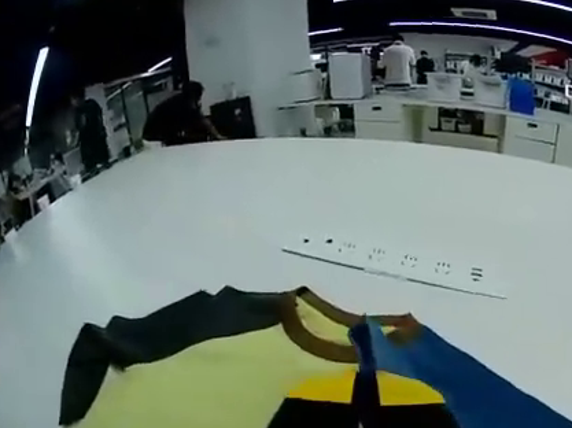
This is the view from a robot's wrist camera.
What's the camera depth reading for pixel (280, 373)? Answer: about 22.6 cm
Estimate the true distance between pixel (413, 221) and pixel (284, 302). Answer: about 24.1 cm
Along the viewing direction, how far away is pixel (225, 131)? Answer: about 265.5 cm
Which has the lower depth value, pixel (305, 99) or pixel (501, 206)? Answer: pixel (501, 206)
Is the separation between pixel (284, 302) and the camera under 15 cm? True or false? Answer: false
Assess if pixel (421, 95) is at a larger distance from the camera than pixel (413, 221). True or false? Answer: true
I want to know how far pixel (421, 95) is from pixel (305, 99). Answer: about 99.5 cm
What is the direct line distance between pixel (225, 131) and pixel (280, 373)? Answer: about 266.4 cm
